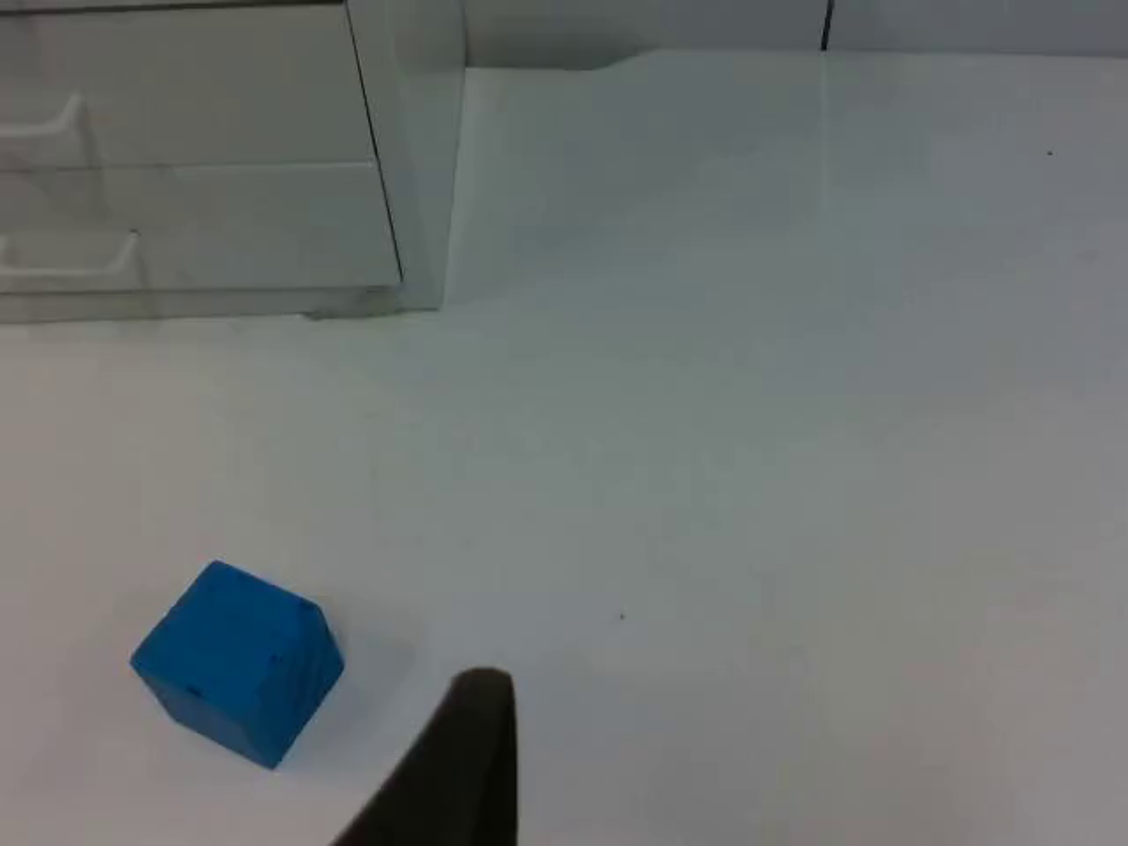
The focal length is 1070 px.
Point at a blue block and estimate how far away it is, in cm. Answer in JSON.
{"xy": [240, 661], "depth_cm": 38.4}
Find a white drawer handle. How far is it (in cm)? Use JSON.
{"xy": [60, 124], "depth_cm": 47.4}
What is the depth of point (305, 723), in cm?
42.0
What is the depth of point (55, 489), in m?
0.503
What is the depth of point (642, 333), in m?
0.550
